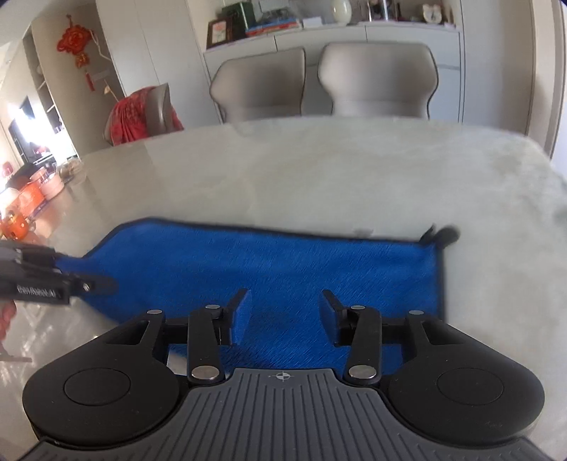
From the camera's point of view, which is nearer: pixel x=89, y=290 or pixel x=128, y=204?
Pixel x=89, y=290, by the look of it.
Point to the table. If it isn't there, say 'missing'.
x=354, y=170
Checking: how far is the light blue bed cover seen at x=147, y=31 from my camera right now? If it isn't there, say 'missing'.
missing
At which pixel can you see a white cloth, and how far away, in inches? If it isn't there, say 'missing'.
missing
